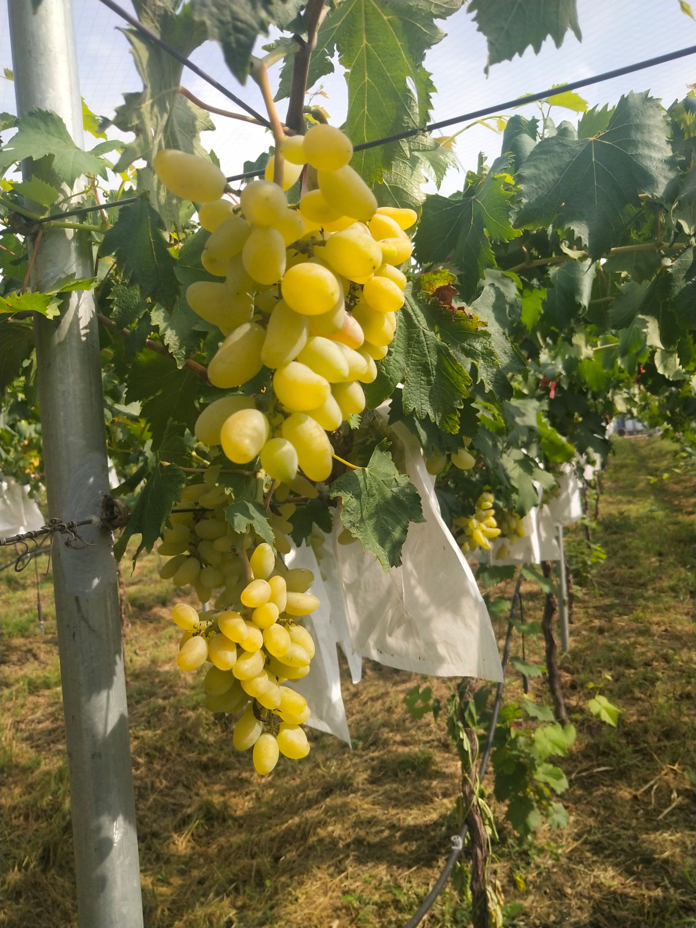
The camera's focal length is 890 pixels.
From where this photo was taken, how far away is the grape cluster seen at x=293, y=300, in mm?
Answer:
The camera is 436 millimeters from the grape cluster seen at x=293, y=300.
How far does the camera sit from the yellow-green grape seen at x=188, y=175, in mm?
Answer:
I'd say 436 millimeters.
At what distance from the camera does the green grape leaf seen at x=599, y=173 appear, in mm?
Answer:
Roughly 788 millimeters.
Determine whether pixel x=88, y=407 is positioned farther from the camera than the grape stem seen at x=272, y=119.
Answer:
yes
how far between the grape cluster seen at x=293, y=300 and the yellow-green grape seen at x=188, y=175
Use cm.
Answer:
That's roughly 8.0 centimeters.
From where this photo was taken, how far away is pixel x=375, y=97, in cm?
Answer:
51.7 centimeters.
